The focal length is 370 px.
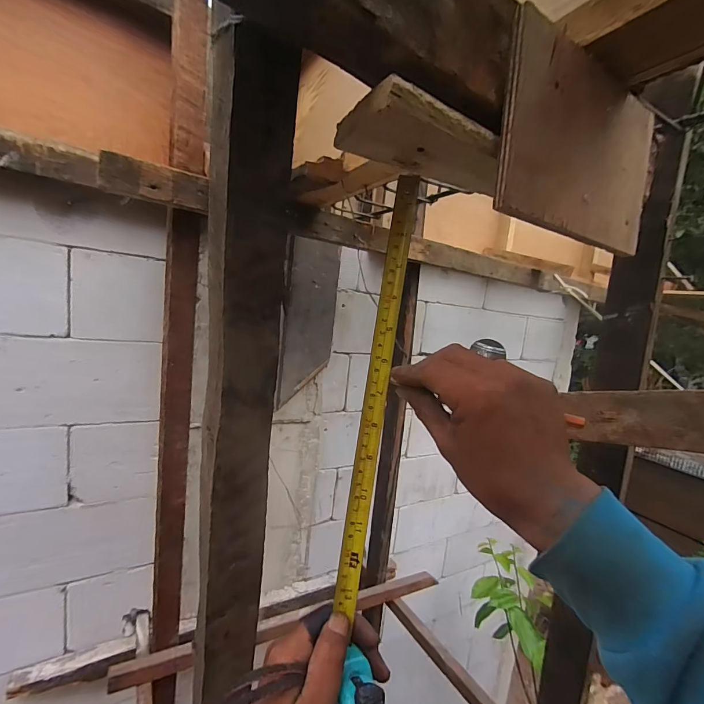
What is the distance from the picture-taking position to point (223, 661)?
28.0 centimetres

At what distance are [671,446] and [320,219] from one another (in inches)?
28.39

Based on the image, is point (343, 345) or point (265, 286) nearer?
point (265, 286)

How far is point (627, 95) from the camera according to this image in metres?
0.32

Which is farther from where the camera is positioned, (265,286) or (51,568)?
(51,568)

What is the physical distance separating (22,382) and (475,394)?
965 mm

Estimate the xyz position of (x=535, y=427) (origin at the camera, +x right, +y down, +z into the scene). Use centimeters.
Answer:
(10.3, 4.3, 20.7)

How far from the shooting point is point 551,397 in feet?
0.76

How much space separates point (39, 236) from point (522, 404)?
99.5 cm

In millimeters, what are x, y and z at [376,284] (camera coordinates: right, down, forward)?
(78, -215, 1192)

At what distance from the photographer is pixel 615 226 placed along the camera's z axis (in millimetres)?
331

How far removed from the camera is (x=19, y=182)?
75.2 cm

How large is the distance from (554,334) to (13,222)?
1.91 meters

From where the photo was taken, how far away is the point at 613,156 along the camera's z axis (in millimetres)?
324

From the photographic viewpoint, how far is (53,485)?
32.98 inches

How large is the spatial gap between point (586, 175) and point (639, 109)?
0.10 meters

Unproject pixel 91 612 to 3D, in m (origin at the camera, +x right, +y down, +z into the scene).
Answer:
(-0.653, 0.654, 0.911)

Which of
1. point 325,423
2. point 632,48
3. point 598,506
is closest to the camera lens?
point 598,506

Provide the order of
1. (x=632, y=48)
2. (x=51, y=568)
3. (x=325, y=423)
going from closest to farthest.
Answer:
(x=632, y=48), (x=51, y=568), (x=325, y=423)

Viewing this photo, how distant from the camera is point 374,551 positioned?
1.14 metres

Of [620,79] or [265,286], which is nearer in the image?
[265,286]

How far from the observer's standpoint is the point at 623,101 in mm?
316

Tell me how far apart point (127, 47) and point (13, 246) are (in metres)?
0.52
